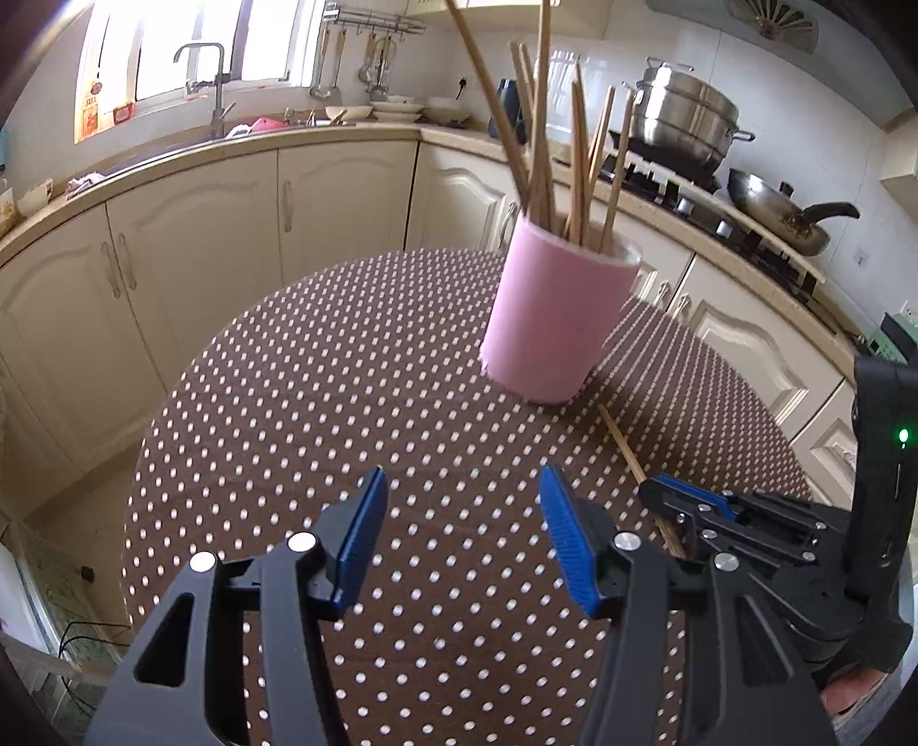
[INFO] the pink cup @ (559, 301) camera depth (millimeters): 188
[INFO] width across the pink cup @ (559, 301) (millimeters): 78
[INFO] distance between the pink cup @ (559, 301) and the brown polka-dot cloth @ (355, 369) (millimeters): 138
